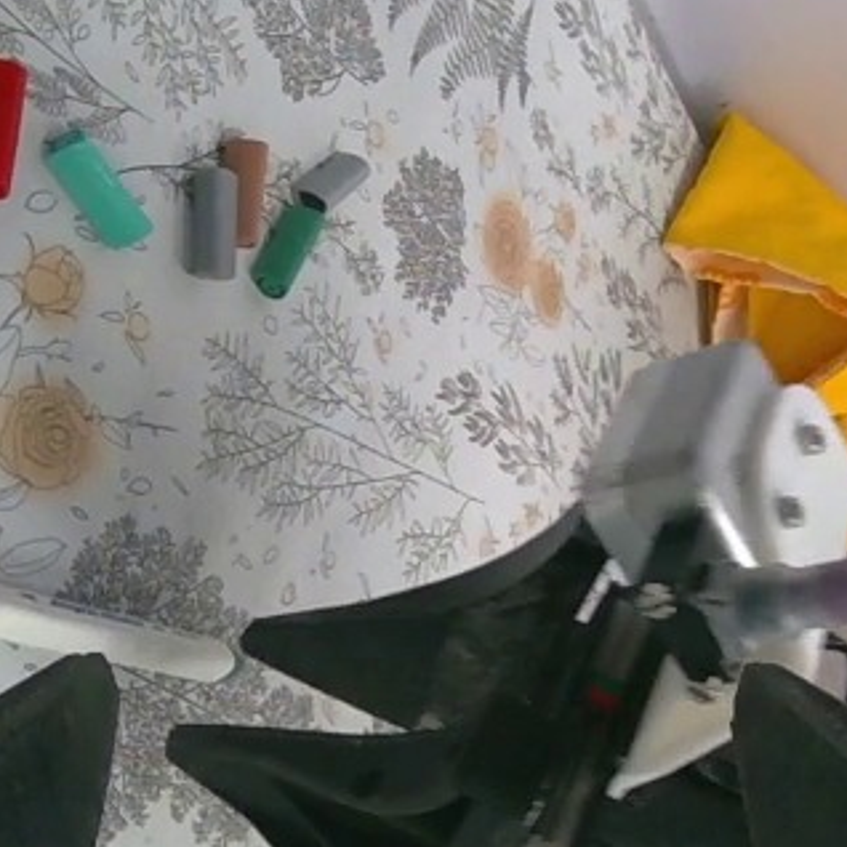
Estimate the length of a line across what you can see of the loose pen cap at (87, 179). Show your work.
Actual size ~ 3.3 cm
Edge pixels: (57, 137), (135, 244)
Size in pixels = sqrt((135 - 57)**2 + (244 - 137)**2) = 132 px
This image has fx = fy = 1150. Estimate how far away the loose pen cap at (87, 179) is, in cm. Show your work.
Distance = focal length * actual size / size in pixels = 1150 * 3.3 / 132 = 28.8 cm
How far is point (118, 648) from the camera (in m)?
0.312
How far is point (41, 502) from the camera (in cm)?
29.2
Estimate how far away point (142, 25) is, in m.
0.311
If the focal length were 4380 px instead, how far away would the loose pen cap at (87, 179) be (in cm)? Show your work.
Distance = focal length * actual size / size in pixels = 4380 * 3.3 / 132 = 109.5 cm
